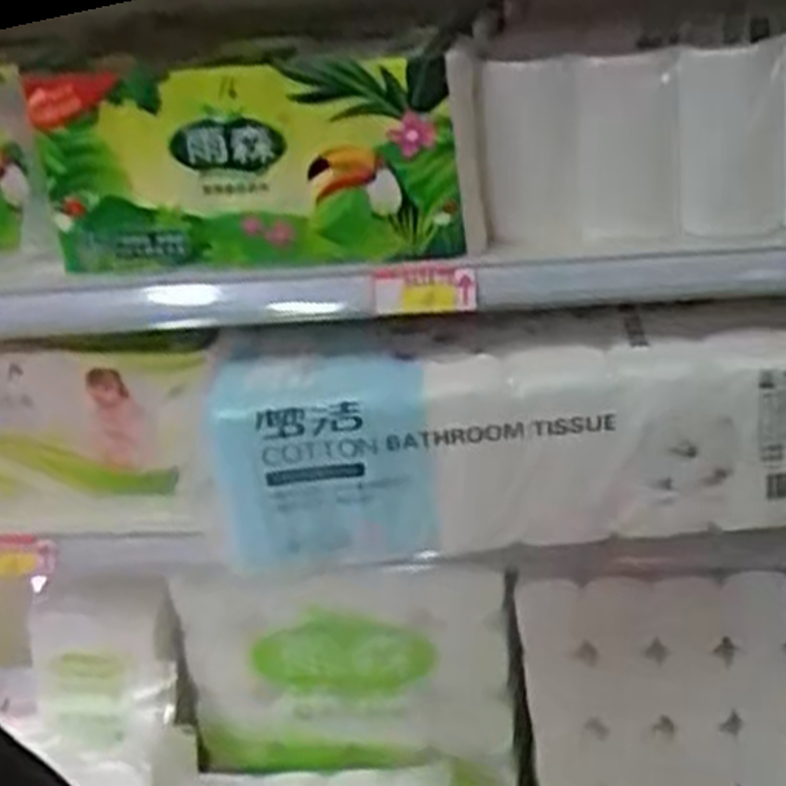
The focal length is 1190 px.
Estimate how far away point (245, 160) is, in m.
1.063
